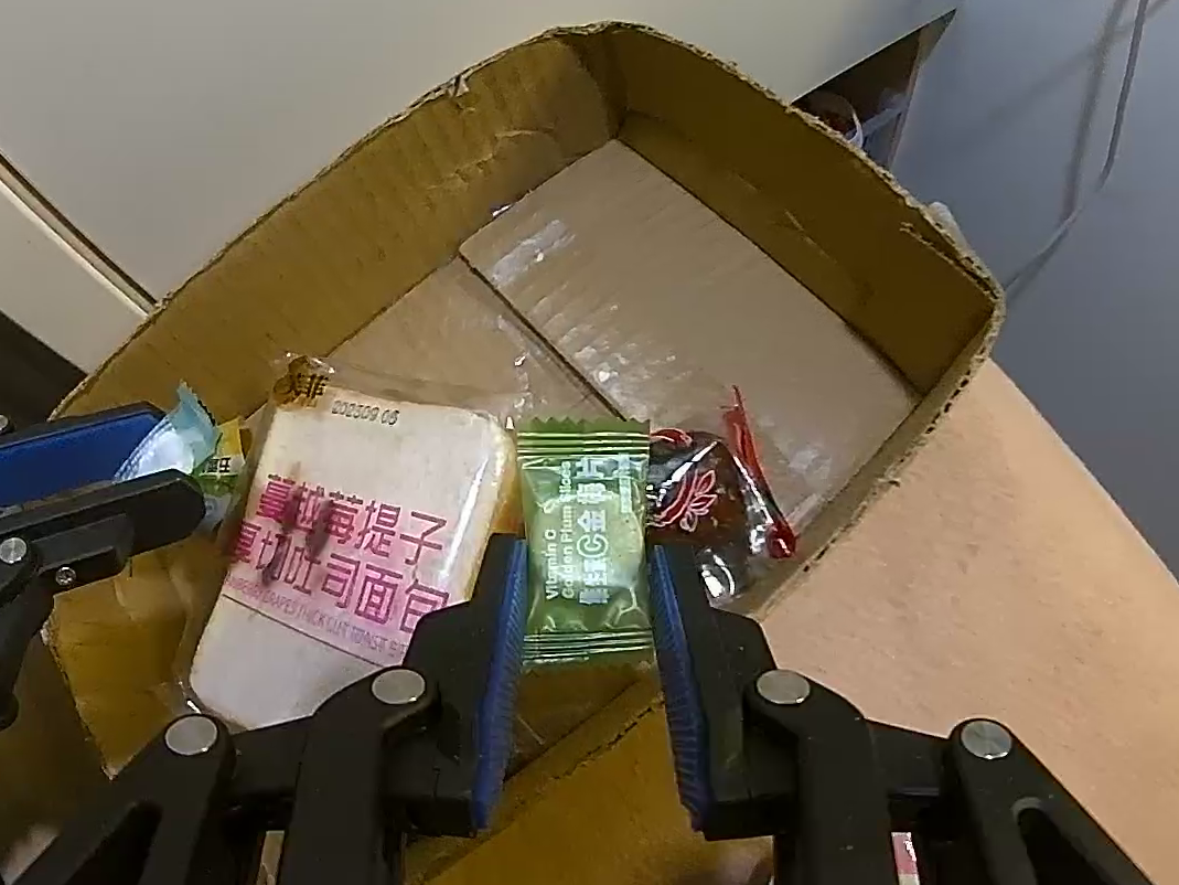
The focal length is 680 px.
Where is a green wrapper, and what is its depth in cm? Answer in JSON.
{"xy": [579, 468], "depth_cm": 12.4}
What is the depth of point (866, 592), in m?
0.179
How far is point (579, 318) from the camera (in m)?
0.224
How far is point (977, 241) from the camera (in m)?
0.640
